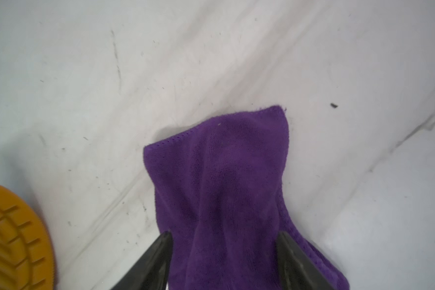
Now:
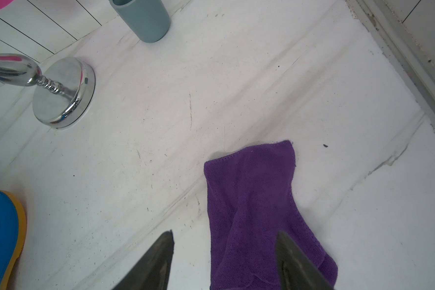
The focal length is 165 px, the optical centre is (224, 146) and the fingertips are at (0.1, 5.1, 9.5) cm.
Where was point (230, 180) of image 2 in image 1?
[187, 174]
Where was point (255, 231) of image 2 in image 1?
[229, 250]
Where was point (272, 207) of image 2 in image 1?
[253, 214]
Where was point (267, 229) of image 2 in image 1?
[247, 246]
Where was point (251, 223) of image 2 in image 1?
[222, 240]
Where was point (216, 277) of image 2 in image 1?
out of view
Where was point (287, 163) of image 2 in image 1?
[276, 143]
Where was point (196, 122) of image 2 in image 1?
[129, 81]
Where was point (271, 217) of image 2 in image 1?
[251, 230]
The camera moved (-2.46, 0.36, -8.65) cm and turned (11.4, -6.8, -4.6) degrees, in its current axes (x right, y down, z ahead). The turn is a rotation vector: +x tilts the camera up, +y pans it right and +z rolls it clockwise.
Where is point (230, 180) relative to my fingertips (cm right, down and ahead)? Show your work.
In image 1: (187, 174)
Lens distortion: small
Without the rotation = (187, 174) rotated by (-11.4, 6.8, 4.6) degrees = (202, 206)
Disparity in x = 202 - 230 = -28 px
Pixels from centre = 202 - 224 = -22 px
Depth = (focal length * move right - pixels from centre * move ahead) / disparity = (165 * (-2.46) - (-22) * (-8.65)) / (-28) = (-405.9 - 190.3) / (-28) = -596.2 / (-28) = 21.3 cm
Right of the camera ≈ 0.8 cm
Down from the camera ≈ 4.1 cm
Offset = (right, down, depth) - fingertips = (0.8, 4.1, 21.3) - (0.1, 5.1, 9.5) = (0.7, -1.0, 11.8) cm
Between the fingers? no
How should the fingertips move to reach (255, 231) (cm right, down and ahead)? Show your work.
In image 1: (229, 250)
Lens distortion: small
Without the rotation = (229, 250) rotated by (-11.4, 6.8, 4.6) degrees = (240, 305)
Disparity in y = 305 - 231 = 74 px
Pixels from centre = 305 - 146 = 159 px
Depth = (focal length * move down - pixels from centre * move ahead) / disparity = (165 * 0.36 - 159 * (-8.65)) / 74 = (59.4 - (-1375.35)) / 74 = 1434.75 / 74 = 19.4 cm
Right of the camera ≈ 3.6 cm
Down from the camera ≈ 9.3 cm
Offset = (right, down, depth) - fingertips = (3.6, 9.3, 19.4) - (0.1, 5.1, 9.5) = (3.5, 4.2, 9.9) cm
Between the fingers? no
